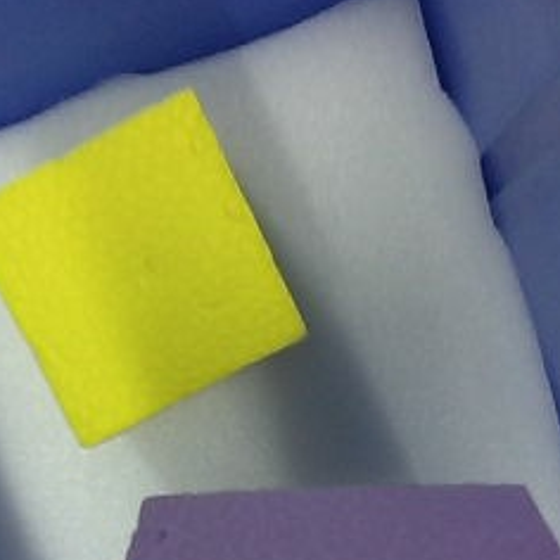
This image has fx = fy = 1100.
Prompt: Can I get the width of the yellow block? Answer in mm. No need to be exact. Digits only.
Response: 58

